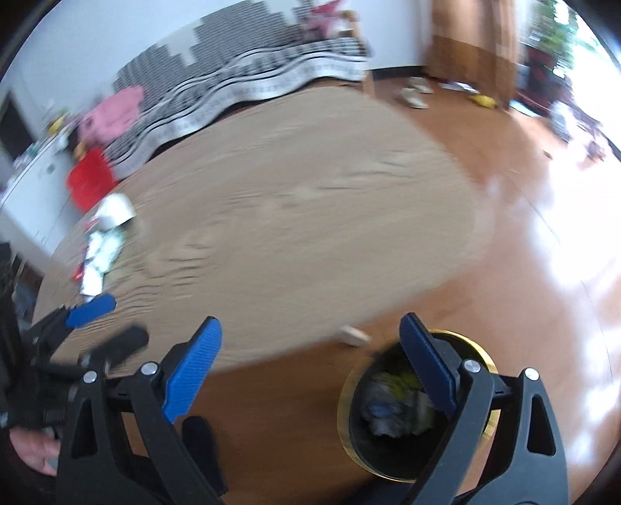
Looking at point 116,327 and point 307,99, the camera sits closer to point 116,327.
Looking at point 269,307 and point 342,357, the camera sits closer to point 269,307.
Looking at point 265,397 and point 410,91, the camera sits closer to point 265,397.
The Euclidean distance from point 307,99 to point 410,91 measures 129 cm.
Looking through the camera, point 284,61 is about 78 cm away.
